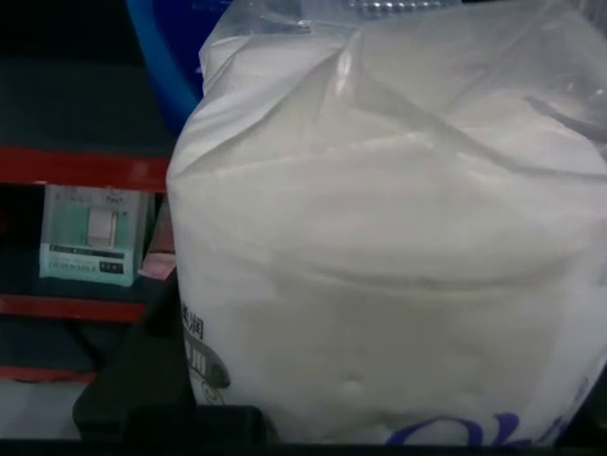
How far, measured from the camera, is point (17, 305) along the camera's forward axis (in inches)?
31.54

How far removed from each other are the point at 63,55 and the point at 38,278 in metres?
0.481

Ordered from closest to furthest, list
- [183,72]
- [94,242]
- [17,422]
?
[183,72] < [94,242] < [17,422]

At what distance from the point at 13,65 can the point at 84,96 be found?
0.115m

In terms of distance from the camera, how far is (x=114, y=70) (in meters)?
0.499

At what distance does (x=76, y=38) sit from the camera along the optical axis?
50.2 cm

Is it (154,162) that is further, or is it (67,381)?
(67,381)

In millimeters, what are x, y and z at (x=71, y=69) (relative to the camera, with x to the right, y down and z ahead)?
(-273, -187, 502)

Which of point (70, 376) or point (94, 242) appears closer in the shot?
point (94, 242)

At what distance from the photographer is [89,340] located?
1140 mm

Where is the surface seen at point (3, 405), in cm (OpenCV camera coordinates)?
(-79.8, 47.3, 114.2)

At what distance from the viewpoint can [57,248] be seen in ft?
2.624

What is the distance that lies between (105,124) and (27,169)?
0.092m

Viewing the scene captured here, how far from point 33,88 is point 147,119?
0.149 metres

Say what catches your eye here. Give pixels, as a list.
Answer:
- held pack (401, 253)

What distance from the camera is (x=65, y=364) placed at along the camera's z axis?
1122mm

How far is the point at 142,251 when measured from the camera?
82.4cm

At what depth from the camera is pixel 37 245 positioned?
847mm
